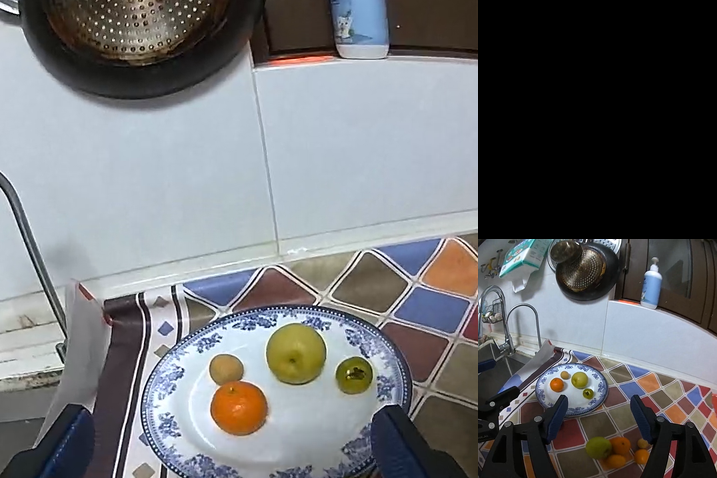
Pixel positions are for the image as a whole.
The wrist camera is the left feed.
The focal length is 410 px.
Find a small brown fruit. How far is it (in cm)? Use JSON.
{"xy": [225, 367], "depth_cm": 34.5}
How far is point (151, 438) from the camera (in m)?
0.297
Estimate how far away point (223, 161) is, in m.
0.397
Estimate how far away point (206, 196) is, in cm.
41.5
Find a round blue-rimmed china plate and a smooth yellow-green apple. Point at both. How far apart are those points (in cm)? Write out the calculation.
Round blue-rimmed china plate: at (171, 381), depth ≈ 35.5 cm
Smooth yellow-green apple: at (296, 353), depth ≈ 31.8 cm
Offset in the image plane ≈ 10.8 cm
Depth offset = 35.5 − 31.8 = 3.7 cm
Total distance = √(offset in the image plane² + depth offset²) = √(10.8² + 3.7²) = 11.4 cm
